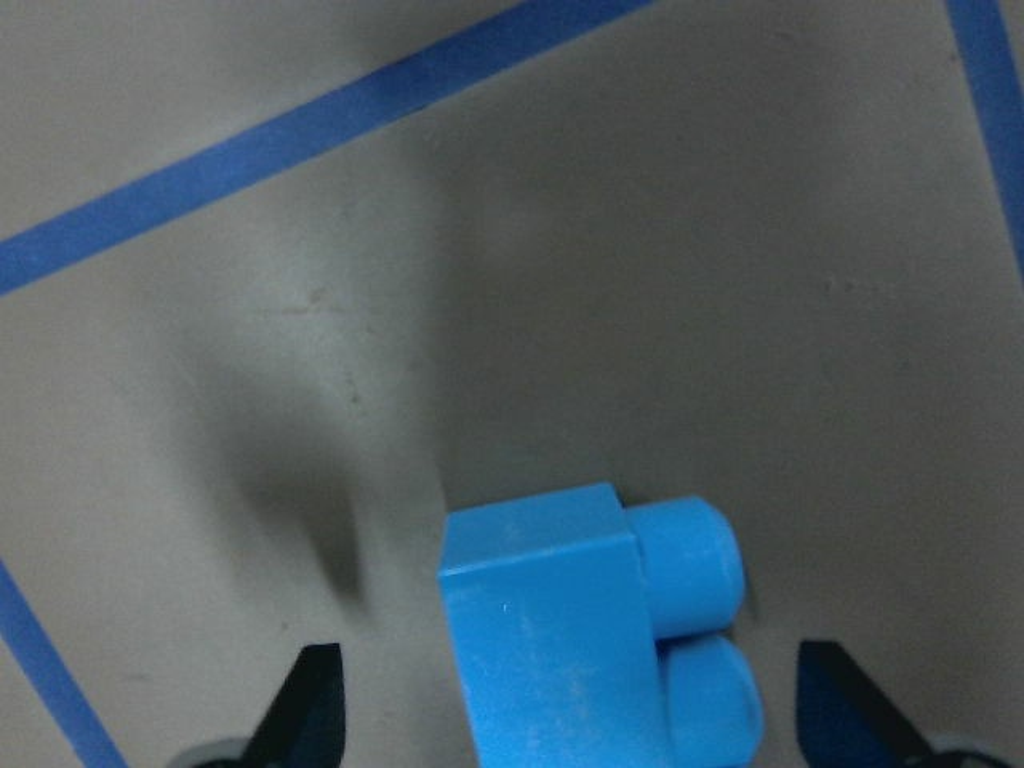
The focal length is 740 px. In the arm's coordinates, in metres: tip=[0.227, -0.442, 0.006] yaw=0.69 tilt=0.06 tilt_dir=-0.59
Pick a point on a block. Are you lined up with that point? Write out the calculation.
Block: at (576, 623)
Going straight down, the gripper lands at: (573, 653)
Gap right in the picture ~ -0.001 m
Gap up in the picture ~ 0.016 m
Picture right, in the arm's axes = (cos(yaw), sin(yaw)) = (cos(0.69), sin(0.69)) = (0.771, 0.637)
Picture up, in the arm's axes = (-sin(yaw), cos(yaw)) = (-0.637, 0.771)
Move = gap right * picture right + gap up * picture up = -0.001 * (0.771, 0.637) + 0.016 * (-0.637, 0.771) = (-0.011, 0.012) m
Target = tip + move = (0.227, -0.442) + (-0.011, 0.012) = (0.216, -0.430) m
Distance to move = sqrt((-0.011)**2 + 0.012**2) = 0.016 m
Lined up (within 0.02 m)? 0.016 < 0.02, so yes
